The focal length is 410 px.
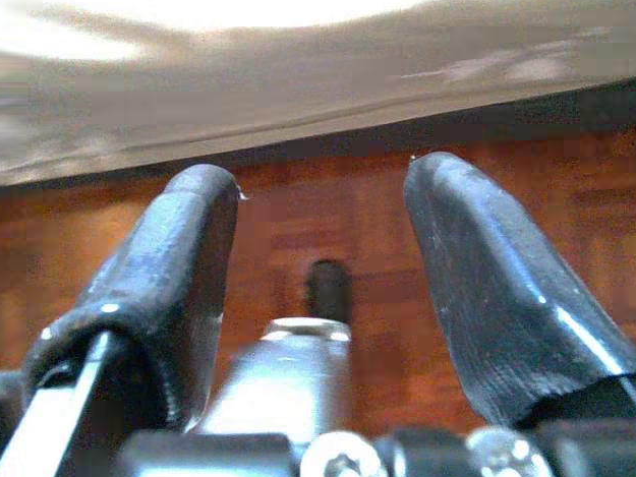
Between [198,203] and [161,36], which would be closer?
[198,203]

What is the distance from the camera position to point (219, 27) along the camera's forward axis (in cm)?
30.6

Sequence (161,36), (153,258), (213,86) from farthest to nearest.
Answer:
(213,86)
(161,36)
(153,258)

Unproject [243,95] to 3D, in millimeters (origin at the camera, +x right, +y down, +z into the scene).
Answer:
(-71, -137, 385)

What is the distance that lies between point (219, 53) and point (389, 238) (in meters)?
0.43

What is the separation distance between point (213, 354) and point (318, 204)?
60.6cm

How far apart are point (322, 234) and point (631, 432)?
24.69 inches

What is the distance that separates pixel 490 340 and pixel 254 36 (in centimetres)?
31.5

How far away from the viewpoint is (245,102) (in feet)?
1.31

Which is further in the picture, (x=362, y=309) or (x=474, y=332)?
(x=362, y=309)

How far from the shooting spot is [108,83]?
351 millimetres

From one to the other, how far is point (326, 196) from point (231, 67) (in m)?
0.35

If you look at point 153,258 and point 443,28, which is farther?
point 443,28

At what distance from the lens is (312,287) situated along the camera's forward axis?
67.7 centimetres

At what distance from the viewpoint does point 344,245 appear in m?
0.68

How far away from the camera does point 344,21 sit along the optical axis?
0.31m

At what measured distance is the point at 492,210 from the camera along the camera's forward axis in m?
0.07

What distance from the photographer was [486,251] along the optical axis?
64 millimetres

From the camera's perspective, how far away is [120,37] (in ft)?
1.00

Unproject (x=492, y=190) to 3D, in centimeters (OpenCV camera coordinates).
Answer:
(3.1, -0.9, 7.2)

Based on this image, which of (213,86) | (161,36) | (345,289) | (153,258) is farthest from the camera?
(345,289)

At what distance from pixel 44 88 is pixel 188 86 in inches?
4.85

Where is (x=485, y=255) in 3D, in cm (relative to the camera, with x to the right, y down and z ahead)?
(2.7, 0.3, 6.5)
